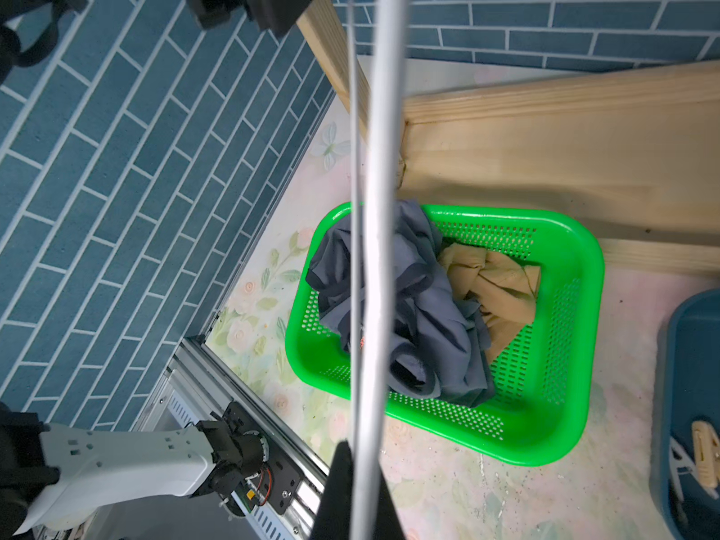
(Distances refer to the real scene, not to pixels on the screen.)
<question>Tell me how far it is between the point at (x=138, y=157) and the point at (x=281, y=102).</question>
<answer>31.5 centimeters or so.</answer>
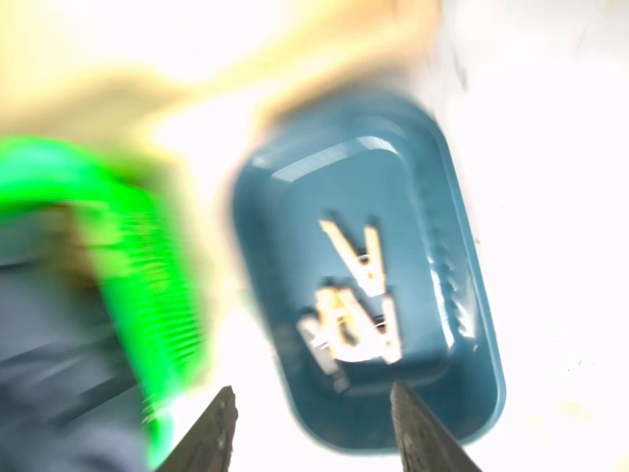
<question>Tell me how far it is between the point at (x=273, y=435) and the point at (x=309, y=200).</question>
<answer>26.3 centimeters or so.</answer>
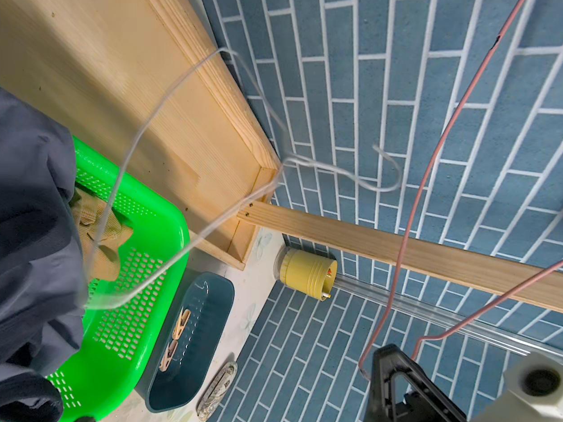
<question>Tell me how far it is between the point at (x=33, y=219) and the point at (x=141, y=324).</question>
<answer>22.1 centimeters or so.</answer>
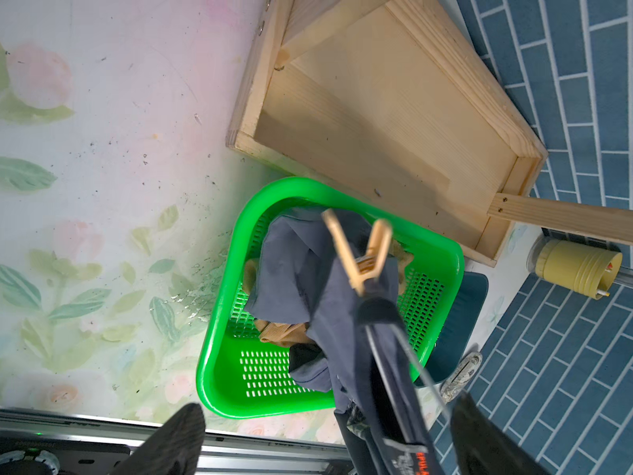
<question>Tell me how far it is between the point at (x=488, y=35) and the point at (x=112, y=97).</question>
<answer>51.4 centimeters or so.</answer>
